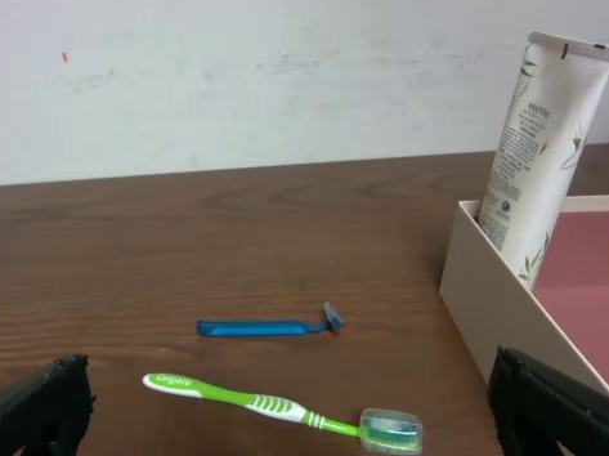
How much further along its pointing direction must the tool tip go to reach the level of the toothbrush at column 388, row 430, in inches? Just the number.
3.8

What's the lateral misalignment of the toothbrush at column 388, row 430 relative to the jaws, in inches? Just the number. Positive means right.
2.5

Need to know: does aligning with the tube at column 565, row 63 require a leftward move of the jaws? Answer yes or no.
no

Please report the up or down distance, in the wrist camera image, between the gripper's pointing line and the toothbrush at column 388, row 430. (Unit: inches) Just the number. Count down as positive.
5.7

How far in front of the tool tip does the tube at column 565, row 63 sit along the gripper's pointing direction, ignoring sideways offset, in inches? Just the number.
7.1

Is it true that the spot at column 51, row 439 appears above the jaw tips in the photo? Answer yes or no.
no

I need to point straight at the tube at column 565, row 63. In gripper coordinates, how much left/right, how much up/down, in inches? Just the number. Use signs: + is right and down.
6.4, -2.0

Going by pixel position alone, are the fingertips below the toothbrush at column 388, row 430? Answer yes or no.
no

